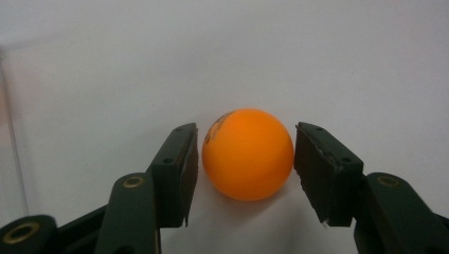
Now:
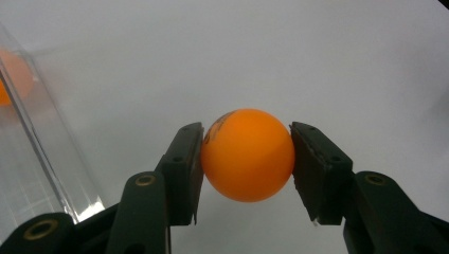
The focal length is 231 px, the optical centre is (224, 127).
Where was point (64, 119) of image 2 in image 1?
[23, 140]
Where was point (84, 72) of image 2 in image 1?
[66, 71]
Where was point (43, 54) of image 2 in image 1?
[18, 48]
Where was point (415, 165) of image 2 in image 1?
out of view
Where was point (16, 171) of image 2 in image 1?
out of view
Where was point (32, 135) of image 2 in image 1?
out of view
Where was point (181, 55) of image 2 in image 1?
[210, 45]
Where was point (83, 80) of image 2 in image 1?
[63, 83]
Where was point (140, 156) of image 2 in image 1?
hidden
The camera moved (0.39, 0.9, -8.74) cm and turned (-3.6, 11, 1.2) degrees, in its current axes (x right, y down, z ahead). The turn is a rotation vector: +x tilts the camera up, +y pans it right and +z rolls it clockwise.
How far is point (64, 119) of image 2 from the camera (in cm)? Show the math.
Match in image 1: (23, 140)
Lens distortion: small
Without the rotation = (23, 140) rotated by (3.6, -11, -1.2) degrees = (-71, 132)
Disparity in x = -71 - 64 = -135 px
Pixels from centre = -71 - 224 = -295 px
Depth = (focal length · move right - pixels from centre · move ahead) / disparity = (231 · 0.39 - (-295) · (-8.74)) / (-135) = (90.09 - 2578.3) / (-135) = -2488.21 / (-135) = 18.4 cm
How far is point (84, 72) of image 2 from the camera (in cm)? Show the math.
Match in image 1: (66, 71)
Lens distortion: small
Without the rotation = (66, 71) rotated by (3.6, -11, -1.2) degrees = (-16, 48)
Disparity in x = -16 - 84 = -100 px
Pixels from centre = -16 - 224 = -240 px
Depth = (focal length · move right - pixels from centre · move ahead) / disparity = (231 · 0.39 - (-240) · (-8.74)) / (-100) = (90.09 - 2097.6) / (-100) = -2007.51 / (-100) = 20.1 cm
